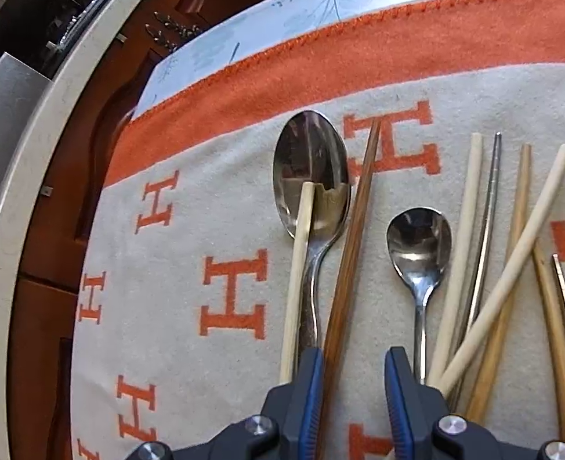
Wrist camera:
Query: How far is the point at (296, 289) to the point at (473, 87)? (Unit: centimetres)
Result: Straight line: 12.8 centimetres.
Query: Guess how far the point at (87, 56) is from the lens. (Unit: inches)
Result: It's about 14.1 inches away.
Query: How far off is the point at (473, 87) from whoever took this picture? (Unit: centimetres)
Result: Maybe 14.4 centimetres.
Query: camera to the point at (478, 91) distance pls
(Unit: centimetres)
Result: That's 14.2 centimetres.
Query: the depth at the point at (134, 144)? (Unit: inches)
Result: The point at (134, 144) sits about 12.6 inches away.
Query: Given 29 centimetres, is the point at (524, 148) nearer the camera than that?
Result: yes
